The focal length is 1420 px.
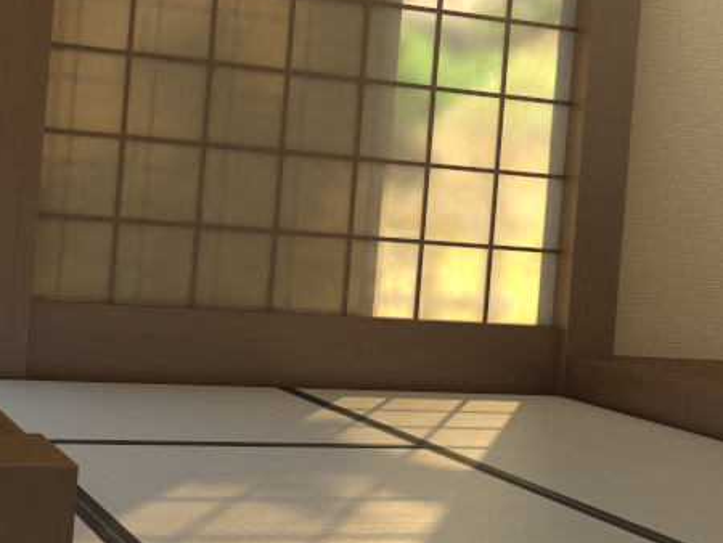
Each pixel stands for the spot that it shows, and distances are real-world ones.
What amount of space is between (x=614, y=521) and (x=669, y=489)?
0.45 meters

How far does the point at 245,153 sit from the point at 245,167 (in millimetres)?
45

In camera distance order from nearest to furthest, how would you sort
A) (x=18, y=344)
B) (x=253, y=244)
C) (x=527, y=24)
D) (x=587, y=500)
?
(x=587, y=500), (x=18, y=344), (x=253, y=244), (x=527, y=24)

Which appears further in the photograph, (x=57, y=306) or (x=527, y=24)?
(x=527, y=24)

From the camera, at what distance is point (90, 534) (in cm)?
228

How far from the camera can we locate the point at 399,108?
4.58m

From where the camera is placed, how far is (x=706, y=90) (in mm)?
5043

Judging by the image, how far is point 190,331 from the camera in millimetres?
4289

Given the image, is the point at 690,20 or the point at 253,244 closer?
the point at 253,244

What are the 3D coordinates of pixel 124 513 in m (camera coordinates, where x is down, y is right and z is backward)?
(0.42, -0.41, -2.45)

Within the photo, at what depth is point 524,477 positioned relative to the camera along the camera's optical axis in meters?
3.15

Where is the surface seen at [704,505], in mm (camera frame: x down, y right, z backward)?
(481, 705, -3017)

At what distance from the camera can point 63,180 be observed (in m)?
4.15

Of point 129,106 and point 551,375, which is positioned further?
point 551,375

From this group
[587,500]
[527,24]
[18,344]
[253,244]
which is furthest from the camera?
[527,24]

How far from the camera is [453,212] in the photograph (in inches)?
185

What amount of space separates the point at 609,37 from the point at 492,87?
434 mm

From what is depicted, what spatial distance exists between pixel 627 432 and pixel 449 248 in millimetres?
969

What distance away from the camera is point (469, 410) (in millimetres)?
4192

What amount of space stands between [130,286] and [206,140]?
0.50 meters

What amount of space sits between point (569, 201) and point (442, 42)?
69 cm

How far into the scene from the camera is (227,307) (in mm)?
4385

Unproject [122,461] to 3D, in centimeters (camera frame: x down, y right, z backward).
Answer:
(39, -49, -291)
